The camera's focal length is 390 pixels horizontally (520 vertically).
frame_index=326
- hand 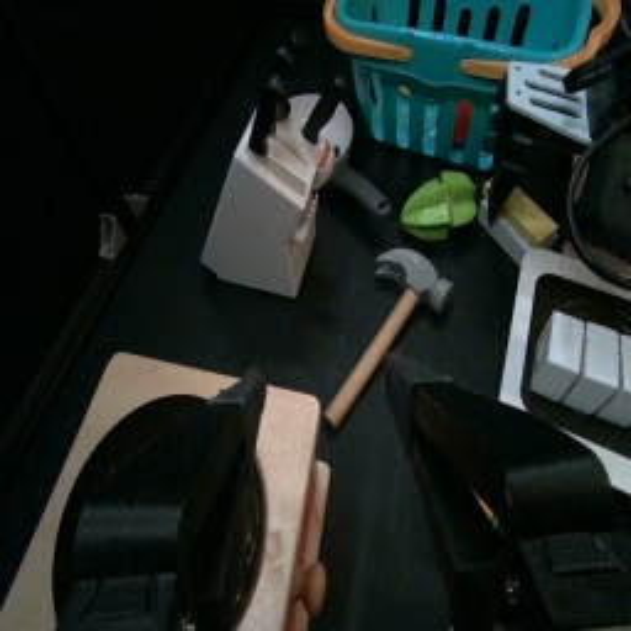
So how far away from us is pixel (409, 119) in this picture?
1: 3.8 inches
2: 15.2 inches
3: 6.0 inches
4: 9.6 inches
2

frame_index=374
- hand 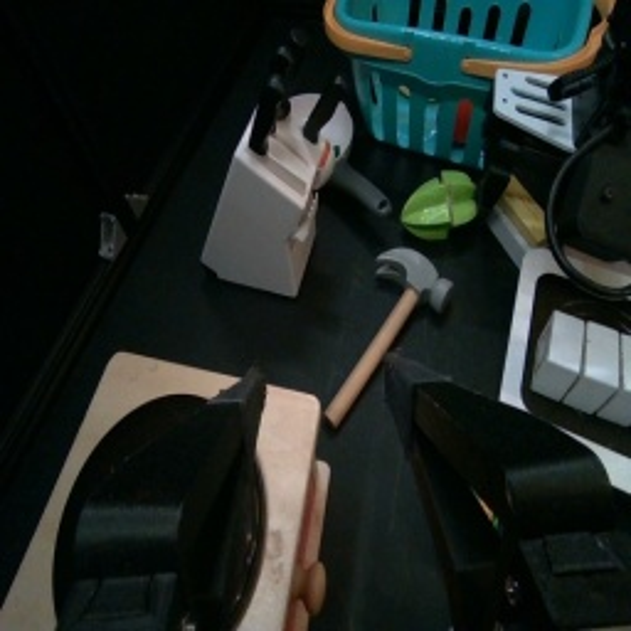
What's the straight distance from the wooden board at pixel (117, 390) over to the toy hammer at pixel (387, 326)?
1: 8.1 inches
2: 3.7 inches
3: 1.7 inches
1

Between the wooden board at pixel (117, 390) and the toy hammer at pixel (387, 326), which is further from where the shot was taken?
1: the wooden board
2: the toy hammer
2

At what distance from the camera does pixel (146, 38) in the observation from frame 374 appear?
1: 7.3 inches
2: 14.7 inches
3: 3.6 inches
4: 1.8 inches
2

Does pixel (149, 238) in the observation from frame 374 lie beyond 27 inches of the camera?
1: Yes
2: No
2

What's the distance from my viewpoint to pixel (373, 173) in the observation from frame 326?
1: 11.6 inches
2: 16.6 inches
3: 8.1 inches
2

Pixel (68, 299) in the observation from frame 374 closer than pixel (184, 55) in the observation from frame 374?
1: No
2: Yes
2

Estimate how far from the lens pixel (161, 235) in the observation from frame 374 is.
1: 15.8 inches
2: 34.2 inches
1

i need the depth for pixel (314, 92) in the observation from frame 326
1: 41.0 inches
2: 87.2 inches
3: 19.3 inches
3

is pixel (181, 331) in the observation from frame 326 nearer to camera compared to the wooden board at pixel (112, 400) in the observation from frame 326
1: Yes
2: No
2

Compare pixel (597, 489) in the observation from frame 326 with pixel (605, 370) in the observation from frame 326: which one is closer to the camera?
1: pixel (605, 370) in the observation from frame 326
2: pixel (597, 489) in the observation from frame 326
2

